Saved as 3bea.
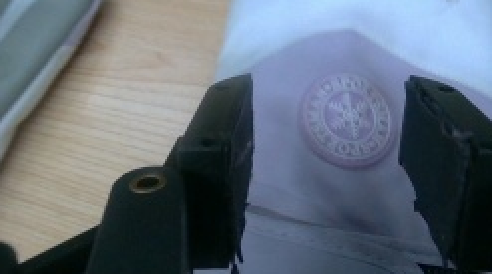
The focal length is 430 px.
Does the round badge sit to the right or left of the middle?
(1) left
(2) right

(2) right

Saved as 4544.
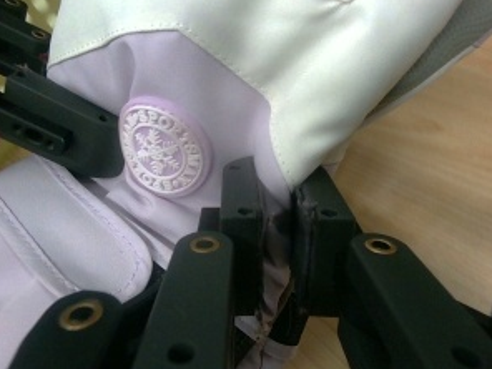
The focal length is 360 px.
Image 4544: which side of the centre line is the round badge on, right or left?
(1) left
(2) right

(1) left

